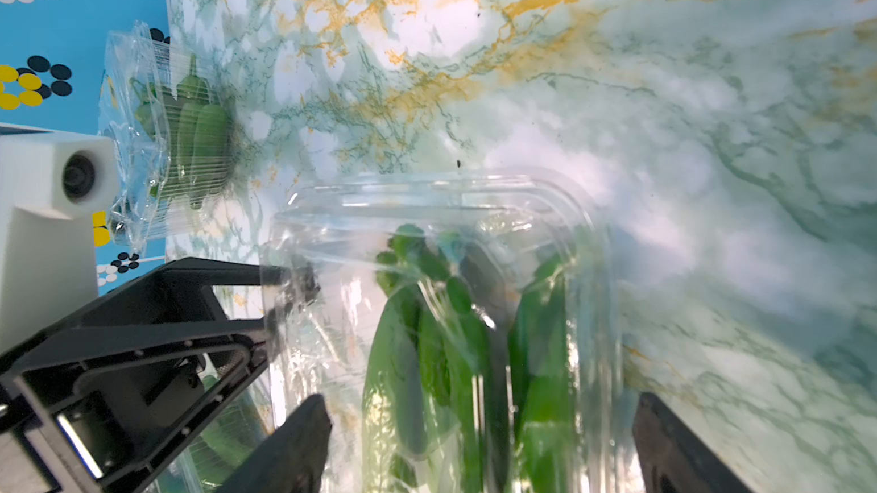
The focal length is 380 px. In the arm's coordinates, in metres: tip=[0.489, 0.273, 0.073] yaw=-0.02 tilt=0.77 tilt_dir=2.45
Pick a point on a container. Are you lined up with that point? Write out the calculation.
Container: pixel (492, 438)
Spot straight below the gripper: (506, 387)
Offset right in the image ≈ -0.004 m
Offset up in the image ≈ -0.014 m
Image right, in the arm's axes = (cos(yaw), sin(yaw)) = (cos(-0.02), sin(-0.02)) = (1.000, -0.020)
Image up, in the arm's axes = (-sin(yaw), cos(yaw)) = (0.020, 1.000)
Move = offset right * image right + offset up * image up = -0.004 * (1.000, -0.020) + (-0.014) * (0.020, 1.000) = (-0.004, -0.014) m
Goal = tip + move = (0.489, 0.273) + (-0.004, -0.014) = (0.485, 0.259) m
Distance to move = sqrt((-0.004)^2 + (-0.014)^2) = 0.015 m
Lined up (within 0.02 m)? 0.015 < 0.02, so yes
